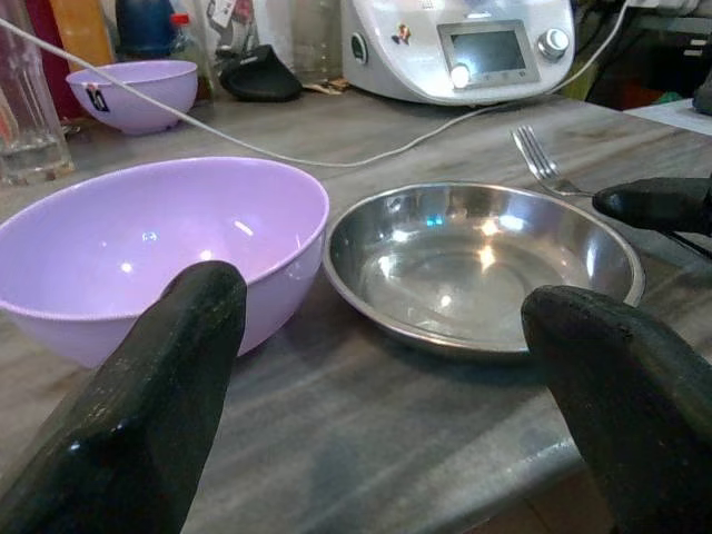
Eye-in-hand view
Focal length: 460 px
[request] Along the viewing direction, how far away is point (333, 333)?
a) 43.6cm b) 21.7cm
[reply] b
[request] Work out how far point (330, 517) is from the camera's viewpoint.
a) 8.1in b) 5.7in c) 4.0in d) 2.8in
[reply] b
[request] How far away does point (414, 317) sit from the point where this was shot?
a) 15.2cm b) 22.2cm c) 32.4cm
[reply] b
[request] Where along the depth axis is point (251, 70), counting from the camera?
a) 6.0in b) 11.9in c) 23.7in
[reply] c
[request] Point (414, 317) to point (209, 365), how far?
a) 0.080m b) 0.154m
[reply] b
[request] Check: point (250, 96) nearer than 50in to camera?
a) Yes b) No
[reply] a
